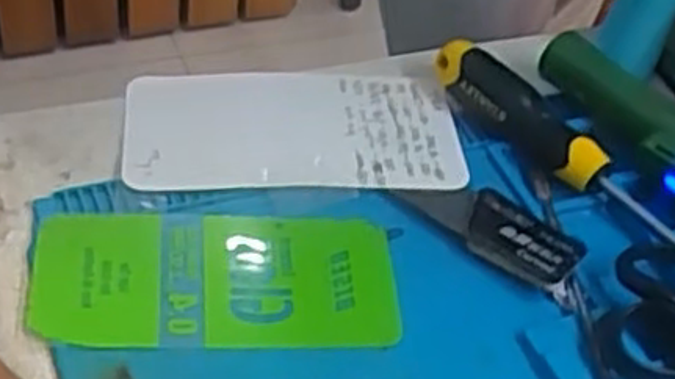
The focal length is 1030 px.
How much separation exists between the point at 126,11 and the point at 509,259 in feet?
4.796

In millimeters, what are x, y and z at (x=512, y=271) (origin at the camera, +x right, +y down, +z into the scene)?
(77, 36, 453)

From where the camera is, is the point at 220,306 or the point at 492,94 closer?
the point at 220,306

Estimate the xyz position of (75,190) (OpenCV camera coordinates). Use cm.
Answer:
(-12.0, 0.0, 46.8)

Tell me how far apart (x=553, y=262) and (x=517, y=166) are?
7.0 centimetres

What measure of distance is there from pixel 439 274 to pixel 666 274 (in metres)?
0.097

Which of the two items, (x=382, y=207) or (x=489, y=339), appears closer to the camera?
(x=489, y=339)

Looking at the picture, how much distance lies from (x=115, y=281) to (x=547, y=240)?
0.626 feet

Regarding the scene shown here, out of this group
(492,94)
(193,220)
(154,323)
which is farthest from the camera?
(492,94)

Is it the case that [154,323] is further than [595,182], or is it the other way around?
[595,182]

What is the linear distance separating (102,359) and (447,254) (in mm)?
159

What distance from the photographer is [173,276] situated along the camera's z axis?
0.435 metres

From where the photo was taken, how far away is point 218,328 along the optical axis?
42.1 cm

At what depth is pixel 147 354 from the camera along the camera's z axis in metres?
0.408

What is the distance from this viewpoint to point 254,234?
1.513 ft

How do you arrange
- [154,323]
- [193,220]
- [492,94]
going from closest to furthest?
1. [154,323]
2. [193,220]
3. [492,94]

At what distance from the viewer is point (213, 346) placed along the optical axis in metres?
0.415

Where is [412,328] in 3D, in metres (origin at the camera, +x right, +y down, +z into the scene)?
(0.032, 0.059, 0.439)

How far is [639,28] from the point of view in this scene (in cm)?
54.4

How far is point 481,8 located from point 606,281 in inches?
12.15

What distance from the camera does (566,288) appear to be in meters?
0.448

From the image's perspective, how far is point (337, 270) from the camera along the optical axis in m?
0.447

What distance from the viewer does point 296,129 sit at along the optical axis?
0.495 m
